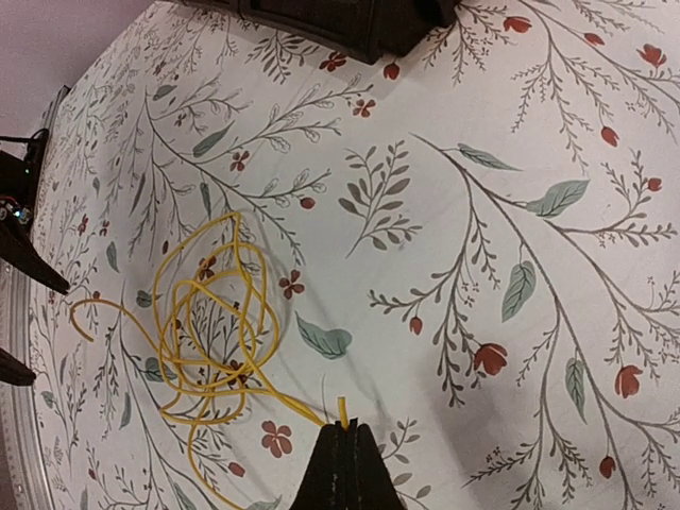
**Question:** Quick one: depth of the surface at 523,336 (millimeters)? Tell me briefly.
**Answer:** 114 mm or so.

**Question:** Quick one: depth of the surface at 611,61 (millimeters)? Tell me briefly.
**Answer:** 123 mm or so.

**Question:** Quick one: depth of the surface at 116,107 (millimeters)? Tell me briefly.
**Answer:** 305 mm or so.

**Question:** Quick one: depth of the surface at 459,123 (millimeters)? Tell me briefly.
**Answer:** 147 mm or so.

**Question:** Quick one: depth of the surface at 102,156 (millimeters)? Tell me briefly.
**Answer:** 283 mm or so.

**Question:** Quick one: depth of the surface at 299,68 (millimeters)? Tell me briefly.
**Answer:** 200 mm or so.

